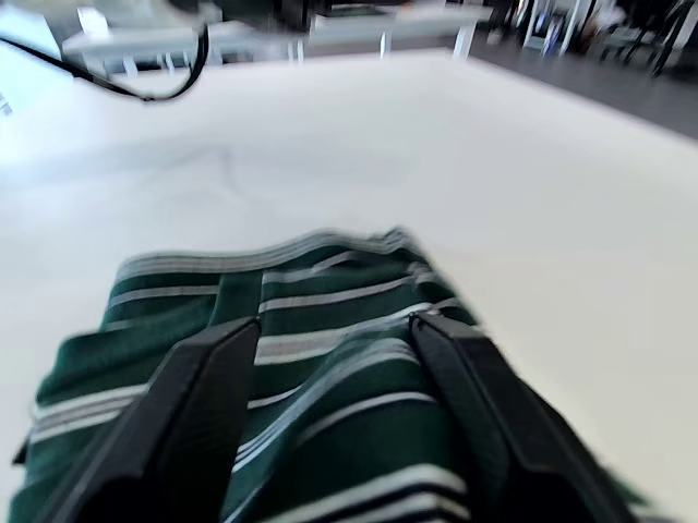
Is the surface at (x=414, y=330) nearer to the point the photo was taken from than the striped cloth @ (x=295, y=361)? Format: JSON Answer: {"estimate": true}
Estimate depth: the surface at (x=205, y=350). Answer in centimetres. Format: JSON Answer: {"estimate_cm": 7.2}
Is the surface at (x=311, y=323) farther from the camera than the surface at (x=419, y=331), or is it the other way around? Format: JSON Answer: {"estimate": "surface at (x=311, y=323)"}
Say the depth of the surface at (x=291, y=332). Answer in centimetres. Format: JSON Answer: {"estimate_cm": 15.6}
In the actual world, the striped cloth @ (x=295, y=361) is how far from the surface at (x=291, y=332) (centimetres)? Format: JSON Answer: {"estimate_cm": 1.6}
